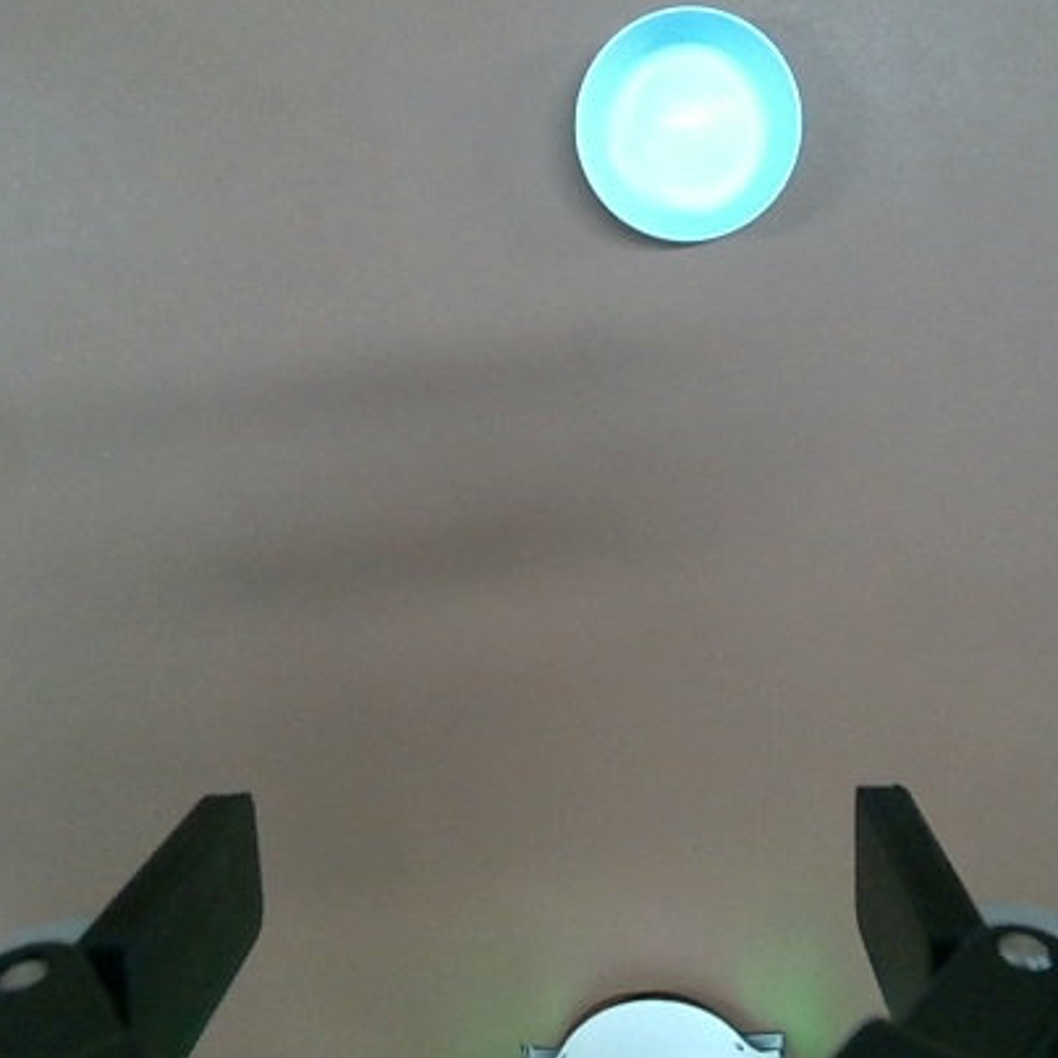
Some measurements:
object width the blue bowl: 12.2 cm
